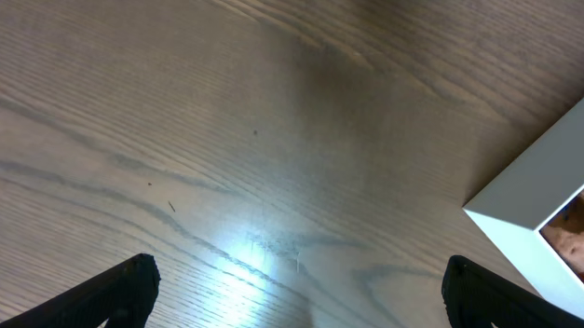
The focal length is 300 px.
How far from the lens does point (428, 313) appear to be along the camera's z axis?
33.1 centimetres

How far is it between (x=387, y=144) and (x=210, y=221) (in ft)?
0.69

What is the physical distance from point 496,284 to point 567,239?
0.24 meters

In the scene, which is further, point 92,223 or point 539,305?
point 92,223

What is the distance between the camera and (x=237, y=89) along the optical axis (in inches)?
12.97

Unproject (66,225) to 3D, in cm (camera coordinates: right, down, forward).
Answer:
(-25.0, 6.8, 33.5)

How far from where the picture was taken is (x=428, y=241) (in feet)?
1.08

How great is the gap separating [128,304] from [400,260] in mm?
305

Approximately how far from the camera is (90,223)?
335 mm

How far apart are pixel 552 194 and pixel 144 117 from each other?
0.39m

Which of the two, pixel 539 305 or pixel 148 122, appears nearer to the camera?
pixel 539 305

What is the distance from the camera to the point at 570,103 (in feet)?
1.06

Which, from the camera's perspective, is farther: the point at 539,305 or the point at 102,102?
the point at 102,102

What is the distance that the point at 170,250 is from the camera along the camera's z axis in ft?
1.10

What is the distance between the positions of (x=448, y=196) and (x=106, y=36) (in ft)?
1.36

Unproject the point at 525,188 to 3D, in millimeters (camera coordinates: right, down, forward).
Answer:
(211, 22, 268)

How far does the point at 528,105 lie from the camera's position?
12.77 inches

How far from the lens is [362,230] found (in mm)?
330

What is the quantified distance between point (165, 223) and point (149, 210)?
23mm

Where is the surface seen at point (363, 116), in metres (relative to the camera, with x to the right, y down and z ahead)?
(0.078, -0.052, 0.328)

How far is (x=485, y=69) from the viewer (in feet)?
1.06
